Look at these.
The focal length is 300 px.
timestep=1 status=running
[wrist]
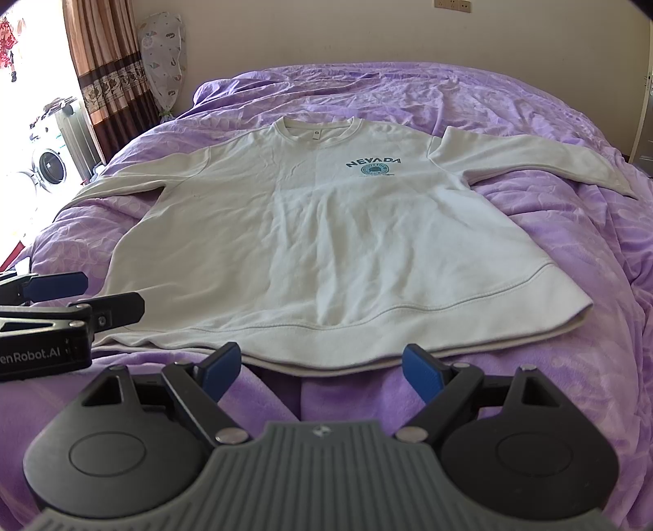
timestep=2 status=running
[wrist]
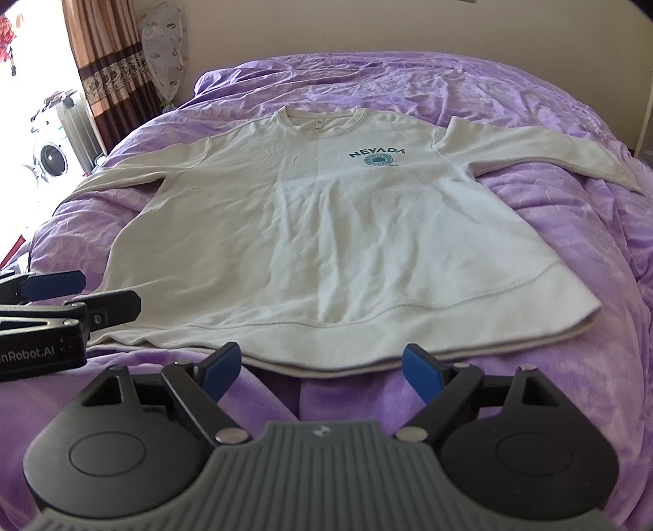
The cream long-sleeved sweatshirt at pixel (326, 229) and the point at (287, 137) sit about 12.0 inches from each other.
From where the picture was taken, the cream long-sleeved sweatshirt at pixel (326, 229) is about 13.9 inches away.
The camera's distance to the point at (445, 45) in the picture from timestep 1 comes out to 57.7 inches.
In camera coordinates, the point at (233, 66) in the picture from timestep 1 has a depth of 67.2 inches.
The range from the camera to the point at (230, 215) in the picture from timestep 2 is 15.6 inches.
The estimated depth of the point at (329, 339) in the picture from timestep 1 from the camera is 8.0 inches.
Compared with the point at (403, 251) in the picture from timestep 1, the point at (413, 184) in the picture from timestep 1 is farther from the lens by 4.4 inches.
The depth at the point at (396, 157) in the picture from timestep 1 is 20.3 inches.
